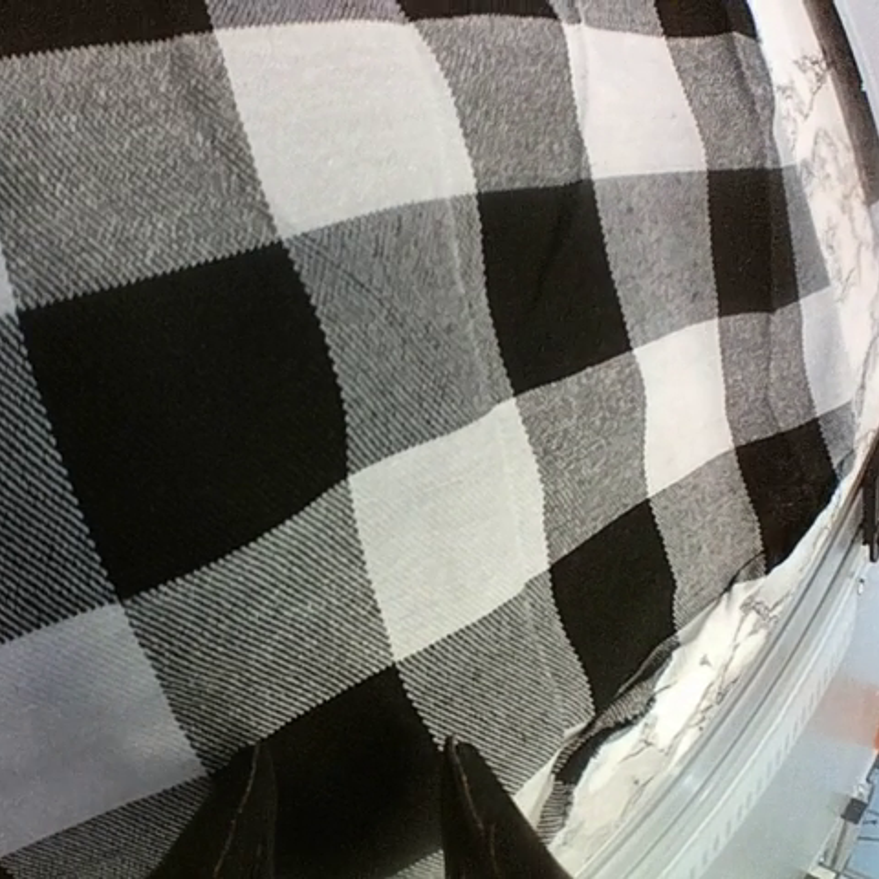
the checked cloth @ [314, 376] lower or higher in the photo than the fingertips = Higher.
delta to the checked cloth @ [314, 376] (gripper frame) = 7 mm to the left, then 59 mm up, then 26 mm forward.
